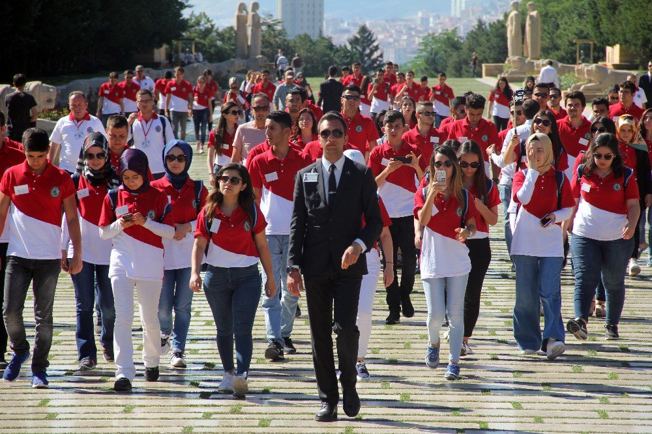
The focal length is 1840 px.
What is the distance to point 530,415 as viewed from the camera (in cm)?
1274

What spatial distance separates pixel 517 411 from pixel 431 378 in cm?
184

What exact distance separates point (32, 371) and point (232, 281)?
1770mm

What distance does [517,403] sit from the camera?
13.3m

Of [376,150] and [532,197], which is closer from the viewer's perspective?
[532,197]

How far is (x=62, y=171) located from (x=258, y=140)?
537cm

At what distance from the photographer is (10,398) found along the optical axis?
13.6 m

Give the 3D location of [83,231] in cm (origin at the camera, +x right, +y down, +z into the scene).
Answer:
(-201, 12, 1523)

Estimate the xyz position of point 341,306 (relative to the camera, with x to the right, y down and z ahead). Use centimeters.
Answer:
(11, 61, 1241)

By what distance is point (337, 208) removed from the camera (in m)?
12.3

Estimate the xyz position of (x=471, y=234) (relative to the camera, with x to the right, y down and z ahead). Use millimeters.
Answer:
(1163, 138, 14672)

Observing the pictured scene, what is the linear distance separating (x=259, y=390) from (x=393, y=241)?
5589 mm

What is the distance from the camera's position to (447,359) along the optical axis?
15844 mm

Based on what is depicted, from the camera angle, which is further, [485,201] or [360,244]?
[485,201]

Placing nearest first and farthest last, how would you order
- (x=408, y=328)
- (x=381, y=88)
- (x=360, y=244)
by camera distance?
(x=360, y=244) < (x=408, y=328) < (x=381, y=88)

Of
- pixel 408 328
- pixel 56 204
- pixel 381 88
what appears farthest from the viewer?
pixel 381 88

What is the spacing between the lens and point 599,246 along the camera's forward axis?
17.0 m

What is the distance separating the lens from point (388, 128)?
60.8 feet

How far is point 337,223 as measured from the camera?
40.2 feet

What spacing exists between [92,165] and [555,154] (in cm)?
523

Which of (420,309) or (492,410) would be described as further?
(420,309)

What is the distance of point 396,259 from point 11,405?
9.67 meters

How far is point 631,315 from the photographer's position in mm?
18906
